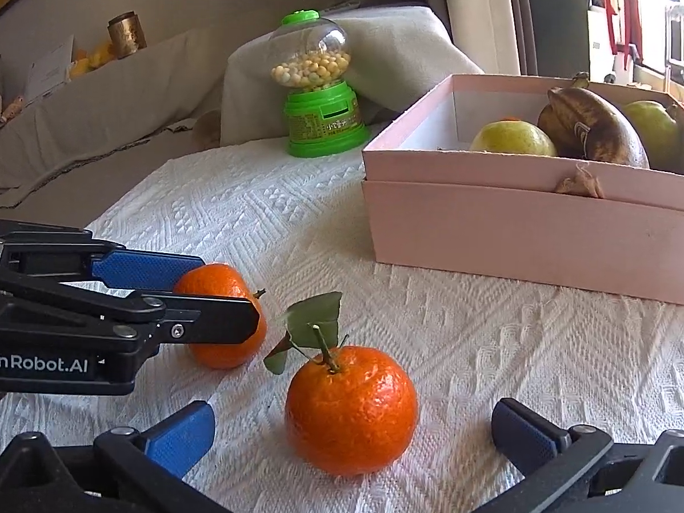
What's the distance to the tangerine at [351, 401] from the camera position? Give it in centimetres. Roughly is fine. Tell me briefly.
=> 13cm from the camera.
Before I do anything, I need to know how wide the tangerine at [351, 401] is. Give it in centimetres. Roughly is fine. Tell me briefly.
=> 4cm wide.
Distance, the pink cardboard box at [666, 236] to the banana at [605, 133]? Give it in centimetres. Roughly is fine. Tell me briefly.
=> Around 7cm.
